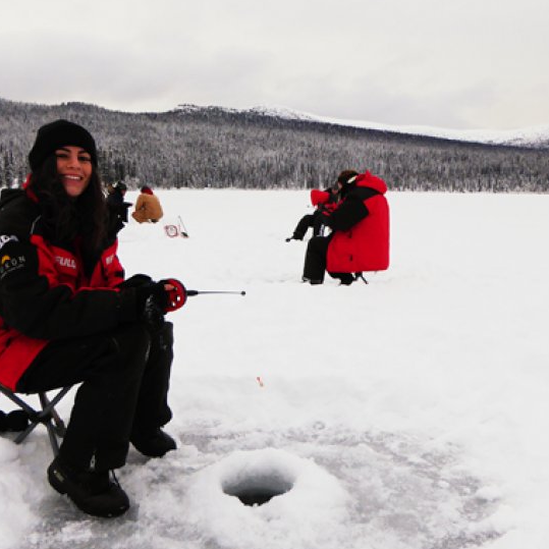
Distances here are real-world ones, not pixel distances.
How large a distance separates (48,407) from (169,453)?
2.35ft

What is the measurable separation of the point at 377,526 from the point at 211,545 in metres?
0.74

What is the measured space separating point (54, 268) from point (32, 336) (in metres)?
0.34

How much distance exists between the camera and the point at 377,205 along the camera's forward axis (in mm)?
6551

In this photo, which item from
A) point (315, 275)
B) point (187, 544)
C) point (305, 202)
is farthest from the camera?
point (305, 202)

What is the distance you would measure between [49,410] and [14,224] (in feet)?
3.18

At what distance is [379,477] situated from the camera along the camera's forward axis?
2733 millimetres

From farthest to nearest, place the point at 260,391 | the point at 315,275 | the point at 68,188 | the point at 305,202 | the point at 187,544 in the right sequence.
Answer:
the point at 305,202, the point at 315,275, the point at 260,391, the point at 68,188, the point at 187,544

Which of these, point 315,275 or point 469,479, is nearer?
point 469,479

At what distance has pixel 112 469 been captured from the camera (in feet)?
8.00

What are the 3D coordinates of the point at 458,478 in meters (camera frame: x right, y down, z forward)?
(0.95, 1.05, 2.71)

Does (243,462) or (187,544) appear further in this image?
(243,462)

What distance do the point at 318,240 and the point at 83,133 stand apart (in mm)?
4796

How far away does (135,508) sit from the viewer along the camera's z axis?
8.12 ft

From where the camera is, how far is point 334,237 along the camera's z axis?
6827 mm

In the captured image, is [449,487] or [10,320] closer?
[10,320]

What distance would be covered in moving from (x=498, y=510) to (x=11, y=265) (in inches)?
94.3

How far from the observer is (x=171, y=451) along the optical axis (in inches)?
117

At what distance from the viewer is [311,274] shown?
7263 millimetres

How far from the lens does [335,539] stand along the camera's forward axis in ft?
7.37

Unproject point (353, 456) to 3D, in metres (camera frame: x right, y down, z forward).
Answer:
(0.44, 1.01, 2.92)

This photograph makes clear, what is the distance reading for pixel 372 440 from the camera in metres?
3.10

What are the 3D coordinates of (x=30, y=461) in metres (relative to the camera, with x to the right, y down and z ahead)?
(-1.27, 0.97, 2.72)
